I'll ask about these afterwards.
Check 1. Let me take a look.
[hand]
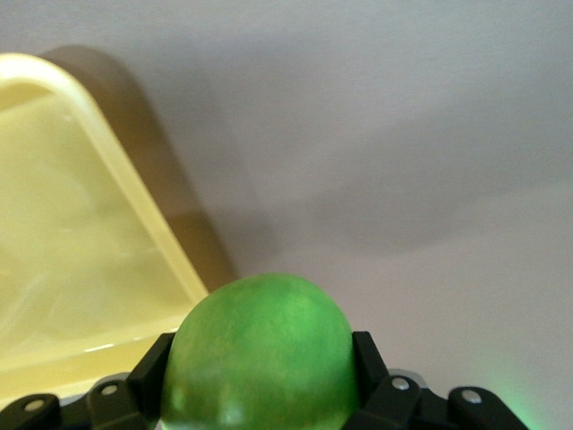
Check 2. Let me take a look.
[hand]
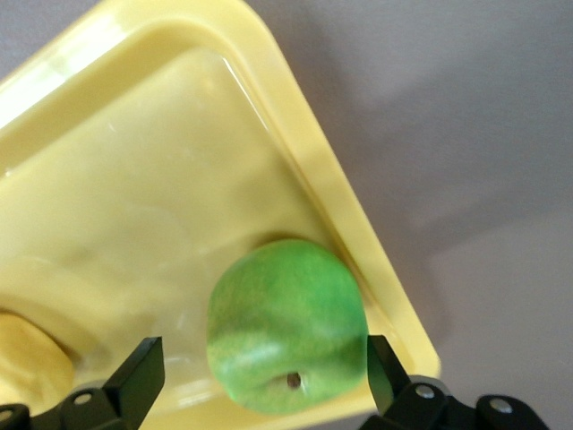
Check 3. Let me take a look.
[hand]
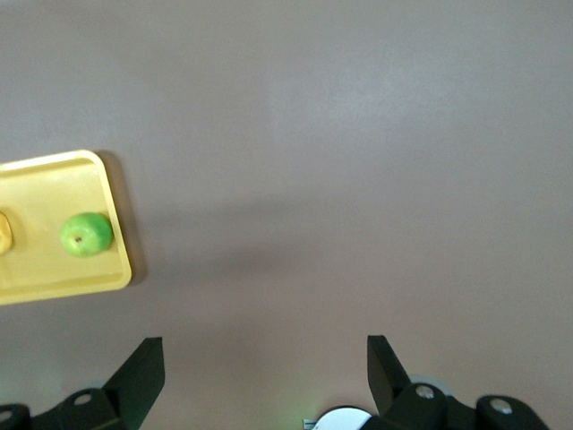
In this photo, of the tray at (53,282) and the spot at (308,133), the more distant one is the tray at (53,282).
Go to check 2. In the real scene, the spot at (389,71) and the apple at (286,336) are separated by 4.7 inches, point to point.
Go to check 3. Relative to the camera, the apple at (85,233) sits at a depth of 23.5 inches.
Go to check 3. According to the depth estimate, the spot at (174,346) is 27.9 inches from the camera.
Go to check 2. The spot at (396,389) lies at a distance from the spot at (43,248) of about 8.2 inches.
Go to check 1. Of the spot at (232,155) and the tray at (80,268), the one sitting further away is the tray at (80,268).
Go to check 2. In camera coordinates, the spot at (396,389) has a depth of 4.4 inches.
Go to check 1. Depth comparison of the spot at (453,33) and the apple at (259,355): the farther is the spot at (453,33).
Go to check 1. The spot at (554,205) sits 10.2 inches from the camera.
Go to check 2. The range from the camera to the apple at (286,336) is 5.6 inches.
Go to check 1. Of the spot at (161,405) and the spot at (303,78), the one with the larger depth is the spot at (303,78).
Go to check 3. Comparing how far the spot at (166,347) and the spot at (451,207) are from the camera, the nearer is the spot at (451,207).
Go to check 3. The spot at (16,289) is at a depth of 27.7 inches.
